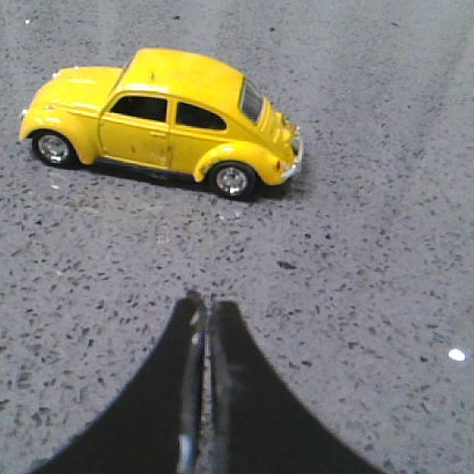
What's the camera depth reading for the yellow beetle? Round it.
0.20 metres

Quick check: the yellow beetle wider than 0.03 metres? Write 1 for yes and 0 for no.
1

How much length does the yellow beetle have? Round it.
0.10 metres

